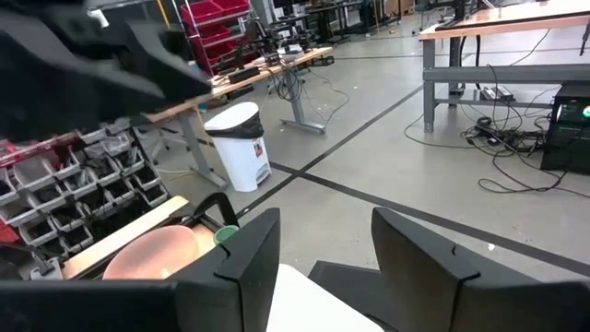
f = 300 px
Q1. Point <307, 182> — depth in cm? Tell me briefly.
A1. Estimated at 239 centimetres.

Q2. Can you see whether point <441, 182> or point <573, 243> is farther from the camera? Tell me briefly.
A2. Point <441, 182>, by depth.

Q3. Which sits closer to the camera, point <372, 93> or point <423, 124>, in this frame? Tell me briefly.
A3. That would be point <423, 124>.

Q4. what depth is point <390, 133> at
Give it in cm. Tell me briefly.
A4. Close to 278 centimetres.

